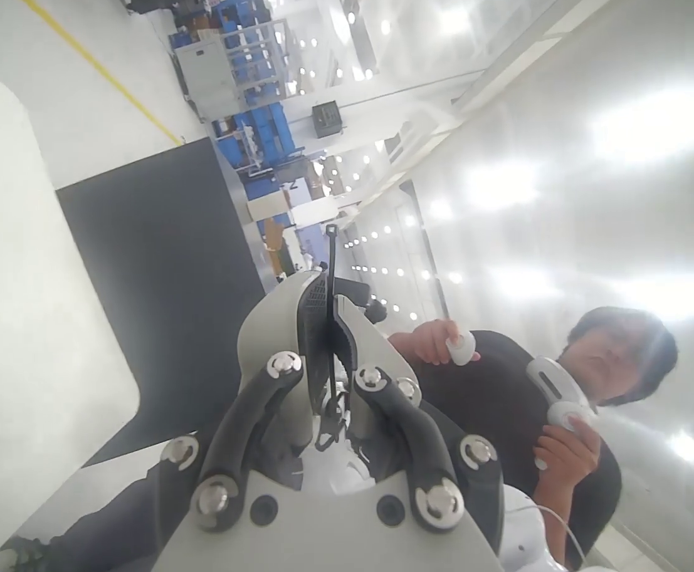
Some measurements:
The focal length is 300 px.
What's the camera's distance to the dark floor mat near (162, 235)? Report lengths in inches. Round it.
Roughly 29 in

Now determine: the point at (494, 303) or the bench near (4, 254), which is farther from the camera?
The point at (494, 303)

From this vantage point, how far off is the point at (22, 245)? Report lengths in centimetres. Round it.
Roughly 38 cm

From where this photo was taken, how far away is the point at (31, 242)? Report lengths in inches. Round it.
Roughly 16 in

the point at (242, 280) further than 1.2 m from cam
No

